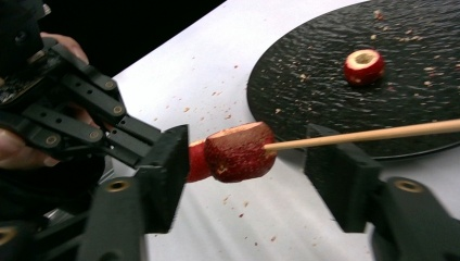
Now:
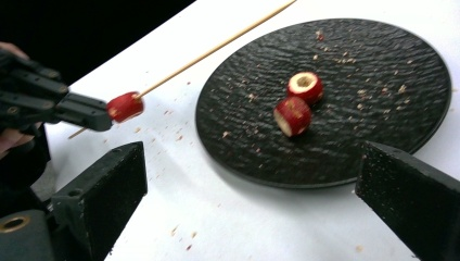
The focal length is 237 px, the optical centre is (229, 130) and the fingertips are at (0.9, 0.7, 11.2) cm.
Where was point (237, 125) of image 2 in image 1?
[289, 103]
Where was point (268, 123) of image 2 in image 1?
[322, 101]
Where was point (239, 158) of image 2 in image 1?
[293, 132]
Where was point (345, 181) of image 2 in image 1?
[415, 153]
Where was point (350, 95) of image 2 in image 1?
[416, 72]
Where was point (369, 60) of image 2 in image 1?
[438, 36]
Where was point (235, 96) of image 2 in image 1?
[286, 76]
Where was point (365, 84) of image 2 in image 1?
[433, 61]
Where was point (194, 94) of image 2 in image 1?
[242, 76]
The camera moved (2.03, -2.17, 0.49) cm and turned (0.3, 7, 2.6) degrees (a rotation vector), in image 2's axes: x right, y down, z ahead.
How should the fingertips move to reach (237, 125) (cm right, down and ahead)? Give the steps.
Match in image 1: (289, 103)
Lens distortion: small
Without the rotation = (289, 103) rotated by (-0.3, -7, -2.6) degrees = (258, 103)
Parallax in y = 103 - 125 = -22 px
Pixels from centre = 103 - 130 = -27 px
Depth = (focal length * move down - pixels from centre * move ahead) / parallax = (237 * (-2.17) - (-27) * 0.49) / (-22) = (-514.29 - (-13.23)) / (-22) = -501.06 / (-22) = 22.8 cm
Right of the camera = (x - centre x) * depth / focal length = (237 - 229) * 22.8 / 237 = 0.8 cm
Down from the camera = (y - centre y) * depth / focal length = (125 - 130) * 22.8 / 237 = -0.5 cm
Offset = (right, down, depth) - fingertips = (0.8, -0.5, 22.8) - (0.9, 0.7, 11.2) = (-0.1, -1.2, 11.6) cm
Would closing now pinch that exact spot? no
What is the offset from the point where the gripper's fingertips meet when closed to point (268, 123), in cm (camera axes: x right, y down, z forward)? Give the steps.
Match in image 1: (322, 101)
Lens distortion: small
Without the rotation = (322, 101) rotated by (-0.3, -7, -2.6) degrees = (289, 100)
Parallax in y = 100 - 123 = -23 px
Pixels from centre = 100 - 130 = -30 px
Depth = (focal length * move down - pixels from centre * move ahead) / parallax = (237 * (-2.17) - (-30) * 0.49) / (-23) = (-514.29 - (-14.7)) / (-23) = -499.59 / (-23) = 21.7 cm
Right of the camera = (x - centre x) * depth / focal length = (268 - 229) * 21.7 / 237 = 3.6 cm
Down from the camera = (y - centre y) * depth / focal length = (123 - 130) * 21.7 / 237 = -0.6 cm
Offset = (right, down, depth) - fingertips = (3.6, -0.6, 21.7) - (0.9, 0.7, 11.2) = (2.7, -1.3, 10.5) cm
Would closing now pinch that exact spot? no
